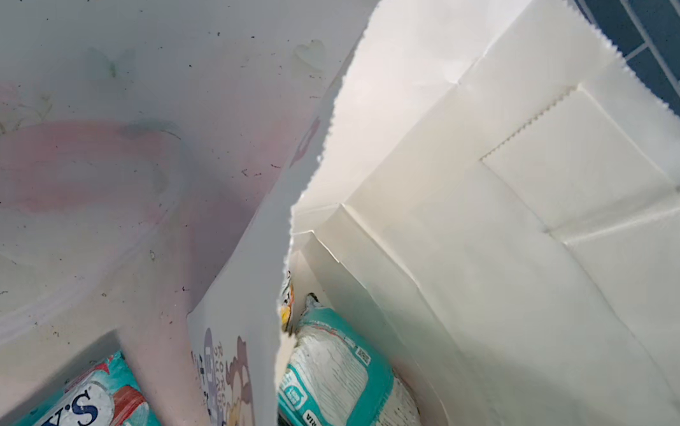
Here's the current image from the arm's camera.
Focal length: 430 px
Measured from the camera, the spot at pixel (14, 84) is 33cm away.
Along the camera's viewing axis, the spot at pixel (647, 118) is 15cm out.
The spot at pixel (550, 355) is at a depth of 22cm.
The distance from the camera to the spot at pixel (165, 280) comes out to 33cm.
